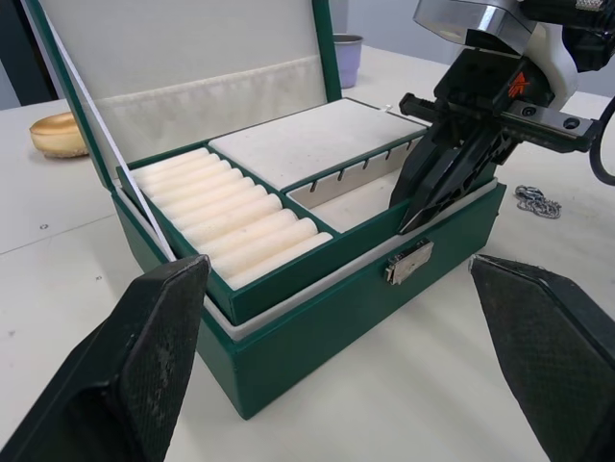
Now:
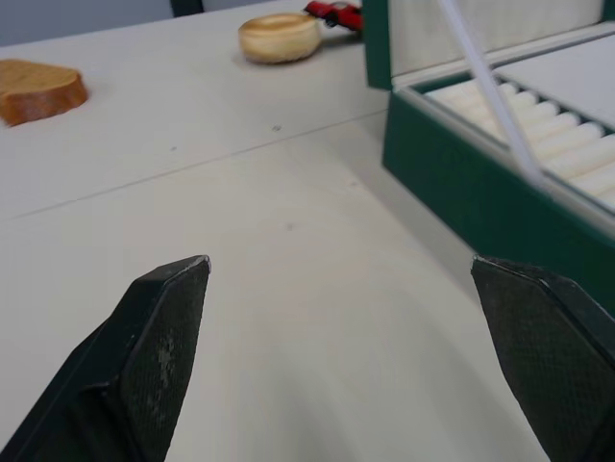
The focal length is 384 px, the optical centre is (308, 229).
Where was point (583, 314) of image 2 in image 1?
on the gripper
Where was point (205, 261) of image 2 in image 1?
on the gripper
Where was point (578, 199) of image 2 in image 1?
hidden
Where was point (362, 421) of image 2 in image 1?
out of view
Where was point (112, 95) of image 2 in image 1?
out of view
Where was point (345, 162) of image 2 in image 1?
[99, 255]
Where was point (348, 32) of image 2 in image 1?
hidden
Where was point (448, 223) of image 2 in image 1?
hidden
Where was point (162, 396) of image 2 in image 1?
on the gripper
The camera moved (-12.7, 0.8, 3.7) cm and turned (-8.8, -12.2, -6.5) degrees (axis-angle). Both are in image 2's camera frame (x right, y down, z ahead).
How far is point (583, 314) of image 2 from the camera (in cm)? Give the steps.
Same point in image 1: it moves with the camera, so can't triangulate
Depth ≈ 6.5 cm
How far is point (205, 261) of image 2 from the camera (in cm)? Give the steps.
Same point in image 1: it moves with the camera, so can't triangulate
Depth ≈ 9.8 cm
